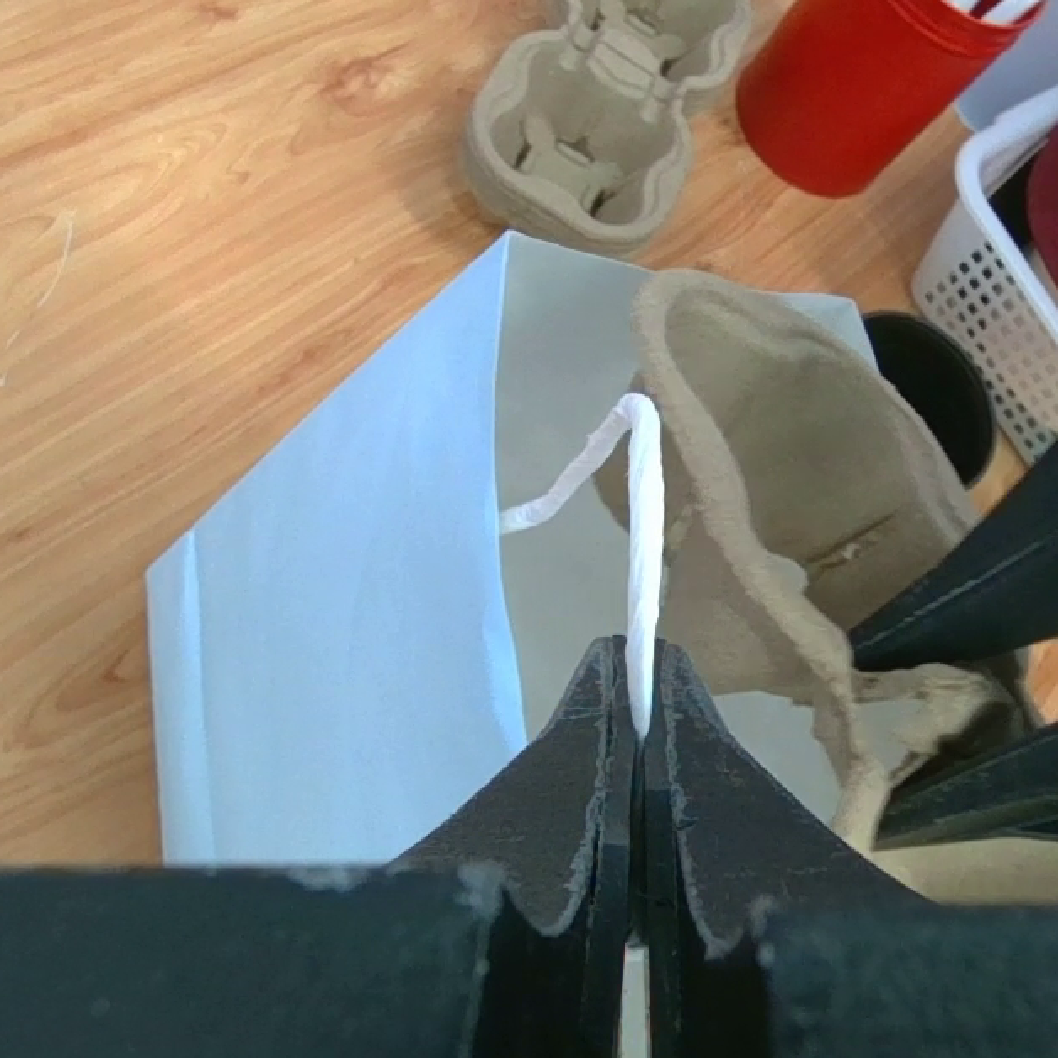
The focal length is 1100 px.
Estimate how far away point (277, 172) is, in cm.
52.7
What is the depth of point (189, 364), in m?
0.48
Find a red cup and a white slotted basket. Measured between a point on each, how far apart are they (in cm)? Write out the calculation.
Red cup: pixel (873, 56), depth ≈ 57.1 cm
White slotted basket: pixel (986, 300), depth ≈ 60.8 cm
Difference in the image plane ≈ 13.9 cm
Depth difference = 60.8 − 57.1 = 3.7 cm
Straight-line distance = √(difference in the image plane² + depth difference²) = √(13.9² + 3.7²) = 14.4 cm
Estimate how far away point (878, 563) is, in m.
0.25
